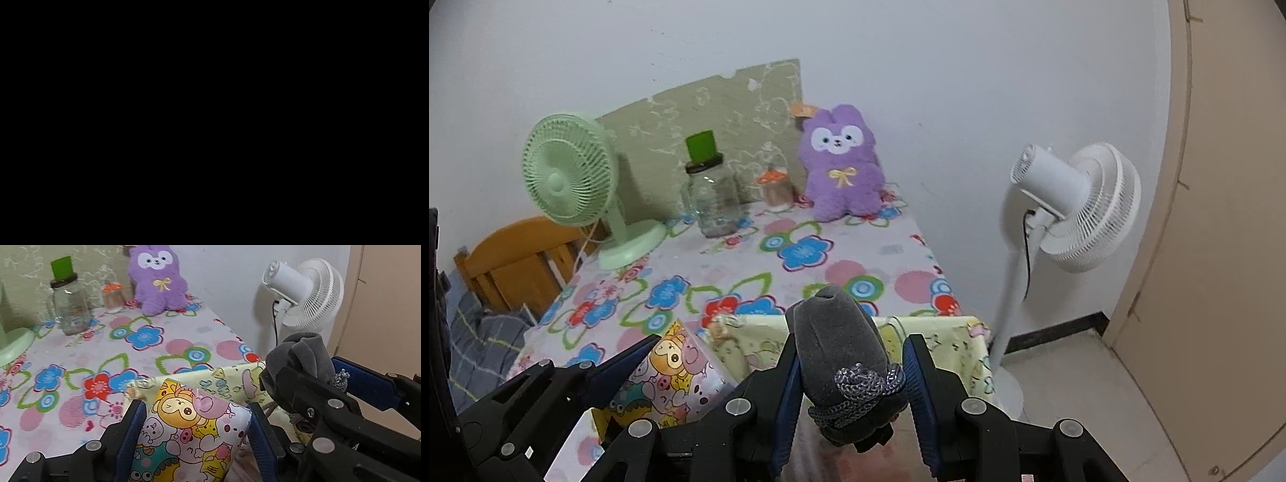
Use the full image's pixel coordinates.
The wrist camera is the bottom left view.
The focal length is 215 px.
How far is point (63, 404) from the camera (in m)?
0.295
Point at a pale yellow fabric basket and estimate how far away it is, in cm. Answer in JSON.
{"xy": [226, 381], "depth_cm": 21.1}
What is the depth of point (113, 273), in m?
0.566
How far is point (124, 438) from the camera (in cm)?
7.8
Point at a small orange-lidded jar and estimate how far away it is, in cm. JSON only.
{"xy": [113, 299], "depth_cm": 52.8}
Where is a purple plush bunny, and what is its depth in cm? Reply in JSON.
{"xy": [156, 276], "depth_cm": 49.7}
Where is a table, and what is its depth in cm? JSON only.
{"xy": [80, 357], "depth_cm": 39.7}
